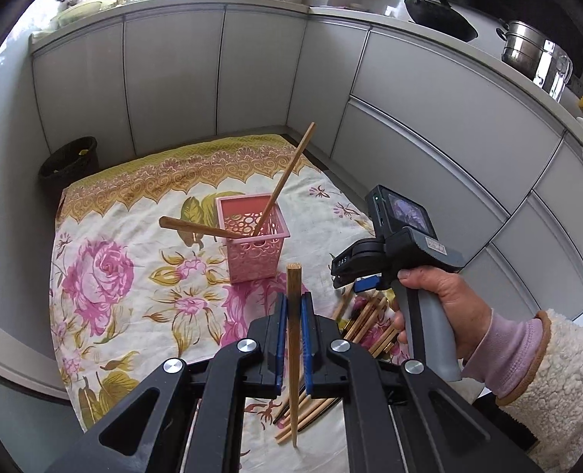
What's the camera's distance to the floral cloth at 141,290? Use m. A rough figure will do.
around 0.29m
Please compare point 122,152 and point 401,253 and say which is nearer to the camera.
point 401,253
I wonder if point 223,321 is further away from the camera than point 440,367.
yes
I'd like the distance from the camera to point 188,314. Use m. A rough figure will do.
around 0.29m
Depth to point 372,50, please. Use m. A rough figure will do.
around 0.63m
How far from the camera would you say point 429,275 is? Use m. A rough figure will do.
around 0.18m
Could you tell me how far apart the floral cloth at 141,290 and point 188,314 really are? Use m. A rough figure will do.
around 0.08m
